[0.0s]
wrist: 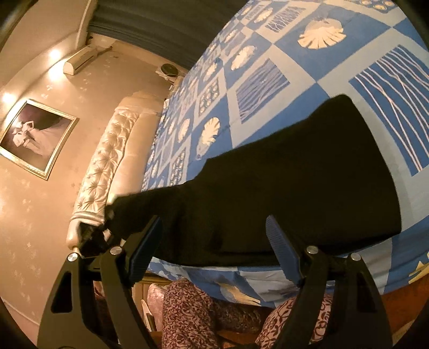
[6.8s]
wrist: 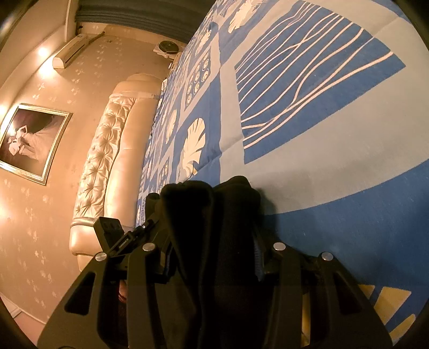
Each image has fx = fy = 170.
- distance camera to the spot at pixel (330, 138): 74 mm
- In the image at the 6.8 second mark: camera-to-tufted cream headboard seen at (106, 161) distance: 1168 mm
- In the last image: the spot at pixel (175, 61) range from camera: 1690 mm
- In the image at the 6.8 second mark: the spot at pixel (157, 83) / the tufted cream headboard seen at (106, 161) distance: 983 mm
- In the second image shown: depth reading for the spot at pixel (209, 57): 333 mm
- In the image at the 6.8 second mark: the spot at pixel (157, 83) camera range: 1535 mm
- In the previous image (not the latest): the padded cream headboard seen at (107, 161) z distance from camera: 1312 mm
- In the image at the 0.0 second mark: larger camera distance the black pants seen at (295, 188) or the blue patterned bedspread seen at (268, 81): The blue patterned bedspread
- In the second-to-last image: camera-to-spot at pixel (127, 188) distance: 1244 mm
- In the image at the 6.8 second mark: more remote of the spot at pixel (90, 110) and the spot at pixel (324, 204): The spot at pixel (90, 110)
